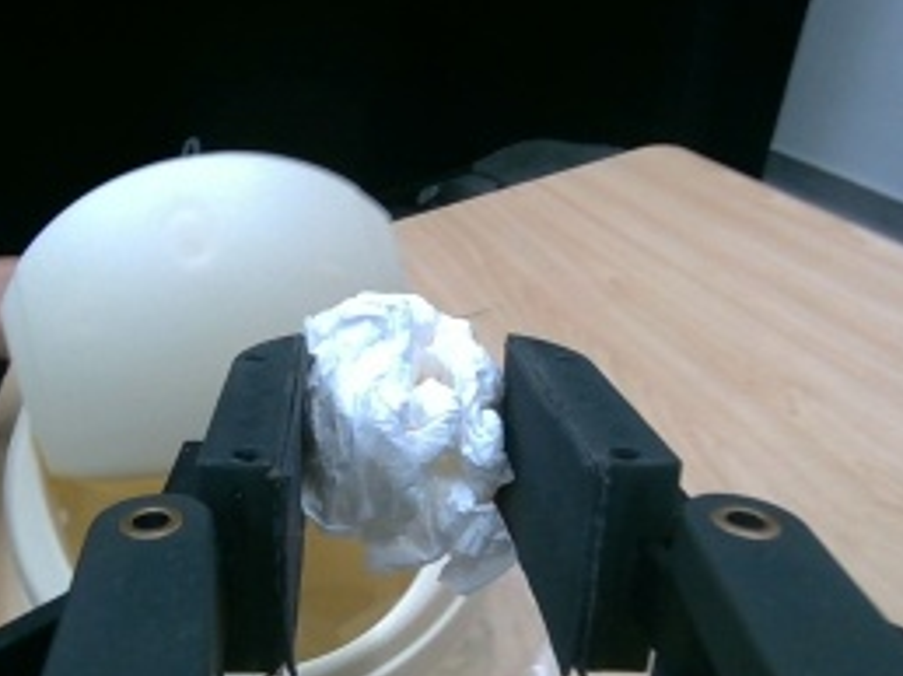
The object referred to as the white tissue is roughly 0.037 m long.
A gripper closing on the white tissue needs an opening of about 0.023 m.
